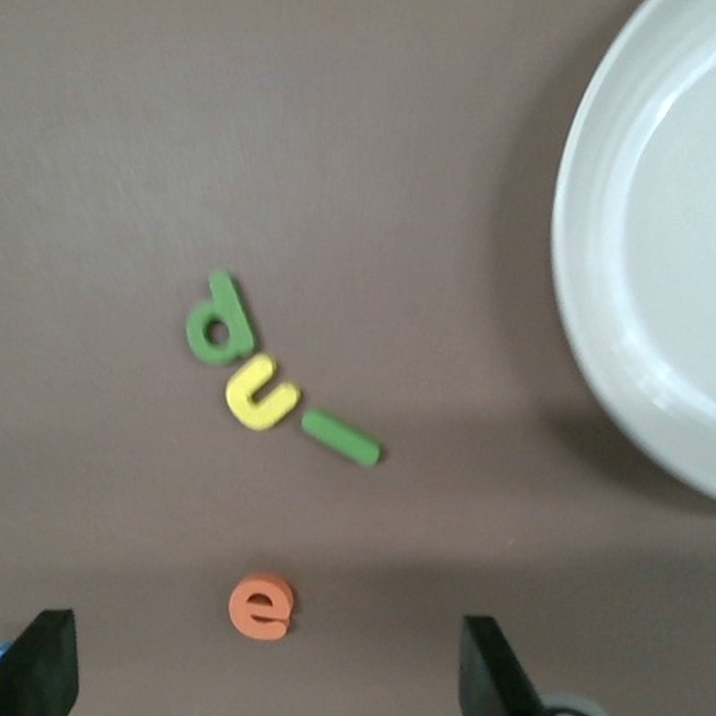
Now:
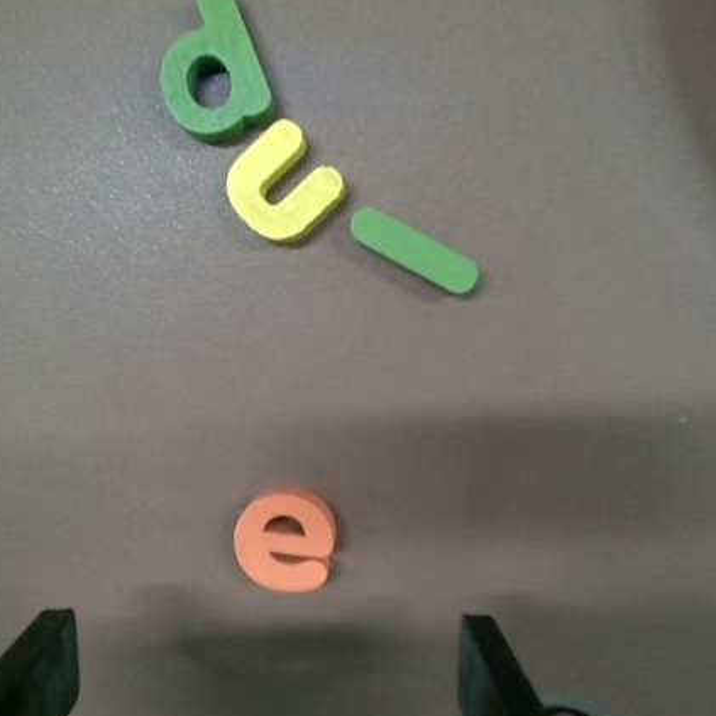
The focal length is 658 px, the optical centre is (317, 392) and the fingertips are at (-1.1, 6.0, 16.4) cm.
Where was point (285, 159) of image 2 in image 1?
[261, 378]
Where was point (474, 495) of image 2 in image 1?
[385, 587]
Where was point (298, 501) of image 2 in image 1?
[269, 585]
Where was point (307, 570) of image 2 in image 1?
[274, 627]
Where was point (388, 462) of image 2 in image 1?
[327, 562]
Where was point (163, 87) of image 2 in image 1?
[188, 334]
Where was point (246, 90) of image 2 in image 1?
[238, 337]
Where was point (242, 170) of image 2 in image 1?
[235, 384]
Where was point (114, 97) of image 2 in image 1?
[157, 339]
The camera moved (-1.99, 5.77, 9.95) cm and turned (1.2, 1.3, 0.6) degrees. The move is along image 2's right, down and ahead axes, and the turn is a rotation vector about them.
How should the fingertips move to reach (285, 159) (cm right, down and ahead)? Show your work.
Match in image 1: (261, 378)
Lens distortion: small
Without the rotation = (261, 378) rotated by (-1.2, -1.3, -0.6) degrees = (246, 392)
Parallax in y = 392 - 159 = 233 px
Pixels from centre = 392 - 392 = 0 px
Depth = (focal length * move down - pixels from centre * move ahead) / parallax = (658 * 5.77 - 0 * 9.95) / 233 = (3796.66 - 0) / 233 = 3796.66 / 233 = 16.3 cm
Right of the camera = (x - centre x) * depth / focal length = (285 - 317) * 16.3 / 658 = -0.8 cm
Down from the camera = (y - centre y) * depth / focal length = (159 - 392) * 16.3 / 658 = -5.8 cm
From the fingertips = (right, down, depth) - fingertips = (-0.8, -5.8, 16.3) - (-1.1, 6.0, 16.4) = (0.3, -11.8, -0.1) cm
Would closing now pinch that exact spot? no
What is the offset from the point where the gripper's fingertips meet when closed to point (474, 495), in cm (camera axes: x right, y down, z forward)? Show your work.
Match in image 1: (385, 587)
Lens distortion: small
Without the rotation = (385, 587) rotated by (-1.2, -1.3, -0.6) degrees = (372, 601)
Parallax in y = 601 - 495 = 106 px
Pixels from centre = 601 - 392 = 209 px
Depth = (focal length * move down - pixels from centre * move ahead) / parallax = (658 * 5.77 - 209 * 9.95) / 106 = (3796.66 - 2079.55) / 106 = 1717.11 / 106 = 16.2 cm
Right of the camera = (x - centre x) * depth / focal length = (474 - 317) * 16.2 / 658 = 3.9 cm
Down from the camera = (y - centre y) * depth / focal length = (495 - 392) * 16.2 / 658 = 2.5 cm
From the fingertips = (right, down, depth) - fingertips = (3.9, 2.5, 16.2) - (-1.1, 6.0, 16.4) = (5.0, -3.5, -0.2) cm
Would closing now pinch that exact spot? no
